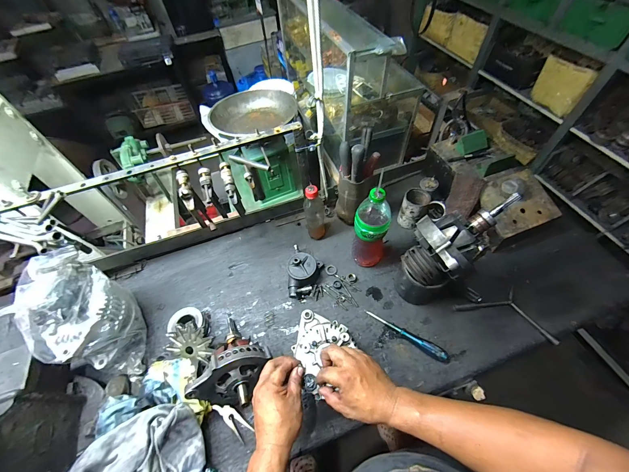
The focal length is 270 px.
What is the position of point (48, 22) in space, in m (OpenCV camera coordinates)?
(-1.662, -1.334, 1.687)

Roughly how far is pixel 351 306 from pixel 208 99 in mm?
2411

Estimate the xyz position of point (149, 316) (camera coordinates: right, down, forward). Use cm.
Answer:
(-43.5, 21.1, 71.1)

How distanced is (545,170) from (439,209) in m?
1.080

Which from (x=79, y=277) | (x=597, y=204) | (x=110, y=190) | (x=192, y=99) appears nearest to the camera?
(x=79, y=277)

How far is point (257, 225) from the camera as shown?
849mm

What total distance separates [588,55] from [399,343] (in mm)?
1488

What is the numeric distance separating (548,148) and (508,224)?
3.532 ft

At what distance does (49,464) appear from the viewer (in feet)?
1.549

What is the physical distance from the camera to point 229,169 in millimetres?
587

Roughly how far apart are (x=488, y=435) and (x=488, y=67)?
73.68 inches

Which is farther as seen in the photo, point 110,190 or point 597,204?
point 597,204

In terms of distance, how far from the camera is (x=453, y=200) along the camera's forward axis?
29.36 inches

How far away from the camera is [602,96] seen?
1.179 m

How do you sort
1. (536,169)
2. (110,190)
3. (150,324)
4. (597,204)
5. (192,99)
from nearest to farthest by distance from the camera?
(150,324), (110,190), (597,204), (536,169), (192,99)

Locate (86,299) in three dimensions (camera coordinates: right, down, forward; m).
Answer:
(-0.467, 0.130, 0.554)

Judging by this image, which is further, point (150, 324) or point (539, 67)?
point (539, 67)

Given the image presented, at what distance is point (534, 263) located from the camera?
786mm

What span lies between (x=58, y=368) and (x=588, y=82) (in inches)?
80.22

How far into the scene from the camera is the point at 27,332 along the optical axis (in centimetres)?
49.2

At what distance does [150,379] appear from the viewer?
593mm

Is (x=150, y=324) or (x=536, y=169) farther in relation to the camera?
(x=536, y=169)

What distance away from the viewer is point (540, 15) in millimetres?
1249
